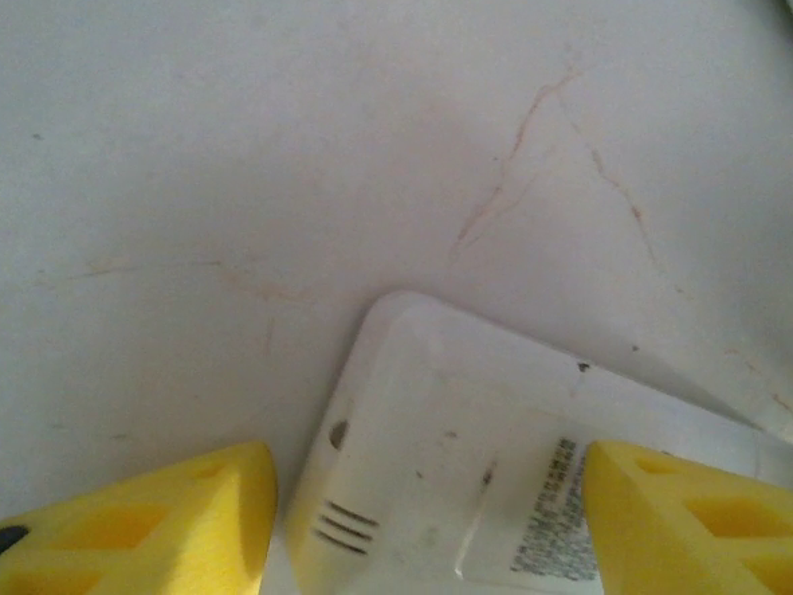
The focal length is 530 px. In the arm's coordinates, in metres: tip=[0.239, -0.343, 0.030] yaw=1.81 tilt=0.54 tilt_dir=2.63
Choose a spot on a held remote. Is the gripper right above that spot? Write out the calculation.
Held remote: at (447, 489)
Where the gripper would land: (429, 468)
Offset right in the picture ≈ -0.001 m
Offset up in the picture ≈ 0.000 m
Picture right, in the arm's axes = (cos(yaw), sin(yaw)) = (cos(1.81), sin(1.81)) = (-0.237, 0.972)
Picture up, in the arm's axes = (-sin(yaw), cos(yaw)) = (-0.972, -0.237)
Move = offset right × picture right + offset up × picture up = -0.001 × (-0.237, 0.972) + 0.000 × (-0.972, -0.237) = (0.000, -0.001) m
Goal = tip + move = (0.239, -0.343) + (0.000, -0.001) = (0.239, -0.344) m
Distance to move = √(0.000² + (-0.001)²) = 0.001 m
Lined up (within 0.02 m)? 0.001 < 0.02, so yes
